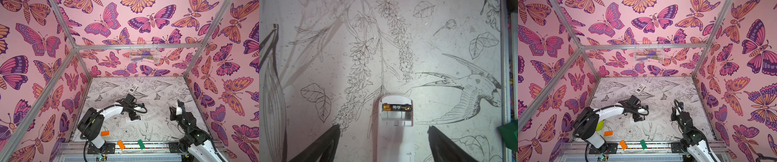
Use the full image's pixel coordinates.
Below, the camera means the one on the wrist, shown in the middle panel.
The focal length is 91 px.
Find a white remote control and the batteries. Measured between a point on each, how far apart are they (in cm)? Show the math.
White remote control: at (395, 134), depth ≈ 13.5 cm
Batteries: at (397, 107), depth ≈ 14.2 cm
Difference across the image ≈ 3.5 cm
Depth difference = 14.2 − 13.5 = 0.7 cm
Total distance = √(difference across the image² + depth difference²) = √(3.5² + 0.7²) = 3.6 cm
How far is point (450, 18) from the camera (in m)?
0.179
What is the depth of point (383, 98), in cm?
14.1
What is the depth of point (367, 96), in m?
0.156
